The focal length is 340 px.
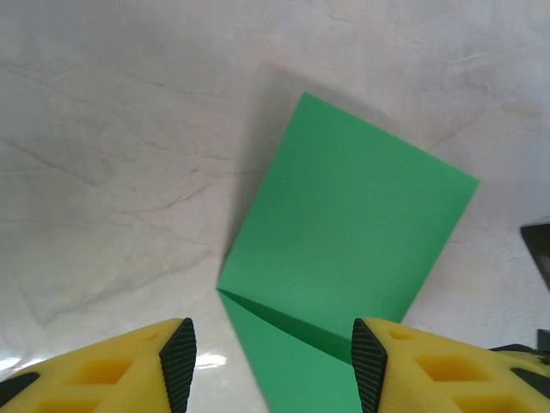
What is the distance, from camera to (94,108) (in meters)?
0.119

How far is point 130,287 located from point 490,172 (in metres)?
0.295

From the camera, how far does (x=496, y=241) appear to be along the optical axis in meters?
0.306

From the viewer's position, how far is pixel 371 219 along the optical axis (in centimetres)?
15.7

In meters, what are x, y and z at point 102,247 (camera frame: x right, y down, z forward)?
(-0.062, 0.015, 0.125)

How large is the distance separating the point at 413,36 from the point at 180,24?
0.154 m

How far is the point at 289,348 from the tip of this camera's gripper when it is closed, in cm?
8.4

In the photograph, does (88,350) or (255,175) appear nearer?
(88,350)

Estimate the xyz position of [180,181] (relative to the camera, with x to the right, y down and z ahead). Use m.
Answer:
(-0.037, -0.011, 0.138)

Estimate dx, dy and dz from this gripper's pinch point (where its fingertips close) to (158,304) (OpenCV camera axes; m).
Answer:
(-0.047, 0.005, 0.046)

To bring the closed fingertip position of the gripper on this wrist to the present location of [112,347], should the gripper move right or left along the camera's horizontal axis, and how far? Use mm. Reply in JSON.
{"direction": "left", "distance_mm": 35}

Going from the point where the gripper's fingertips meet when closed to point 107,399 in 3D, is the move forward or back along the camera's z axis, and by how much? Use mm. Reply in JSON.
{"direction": "back", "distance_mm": 37}

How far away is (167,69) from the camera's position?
0.431 feet

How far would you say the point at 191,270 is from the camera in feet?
0.476

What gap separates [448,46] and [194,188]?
0.209m

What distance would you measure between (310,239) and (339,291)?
0.030 meters

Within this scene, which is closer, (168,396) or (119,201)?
(168,396)

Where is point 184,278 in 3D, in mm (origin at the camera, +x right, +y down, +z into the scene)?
(-37, 30, 144)

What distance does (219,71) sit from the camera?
143 mm

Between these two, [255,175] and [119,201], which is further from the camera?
[255,175]

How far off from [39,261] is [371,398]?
112 mm

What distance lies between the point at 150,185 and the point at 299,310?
0.090 metres

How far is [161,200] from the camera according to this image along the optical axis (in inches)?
5.32

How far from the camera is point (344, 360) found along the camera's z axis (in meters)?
0.172

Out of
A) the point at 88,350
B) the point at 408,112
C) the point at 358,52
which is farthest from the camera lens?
the point at 408,112

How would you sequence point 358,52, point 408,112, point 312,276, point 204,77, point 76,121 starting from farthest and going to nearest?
point 408,112, point 358,52, point 312,276, point 204,77, point 76,121

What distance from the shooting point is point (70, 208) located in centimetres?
11.8
